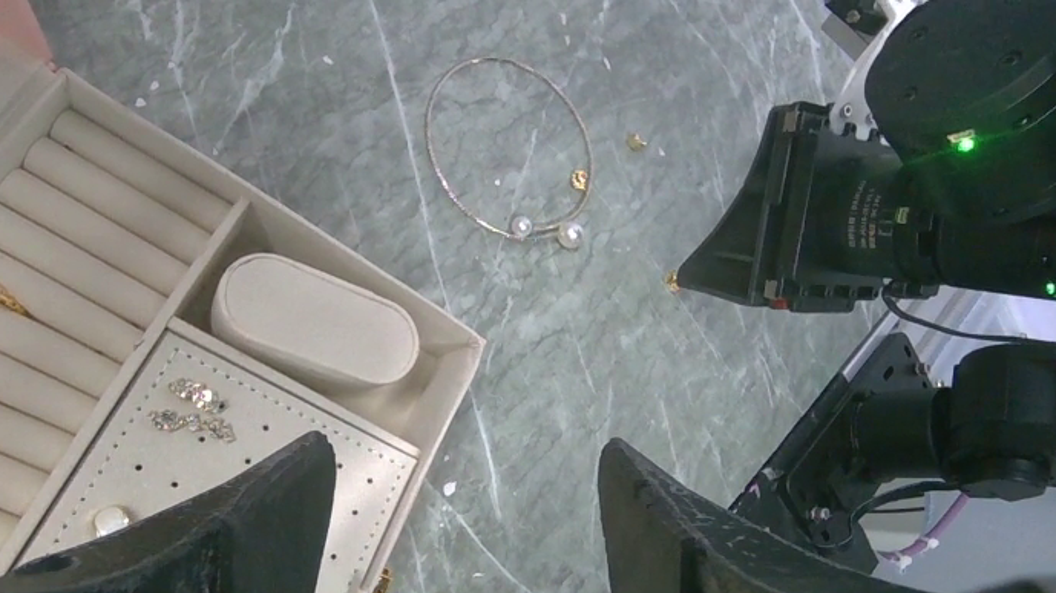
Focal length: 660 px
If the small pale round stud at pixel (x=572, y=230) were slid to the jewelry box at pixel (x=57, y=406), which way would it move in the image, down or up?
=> down
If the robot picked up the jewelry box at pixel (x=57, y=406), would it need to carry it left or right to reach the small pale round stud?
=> right
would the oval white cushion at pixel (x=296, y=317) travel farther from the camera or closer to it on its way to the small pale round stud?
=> farther
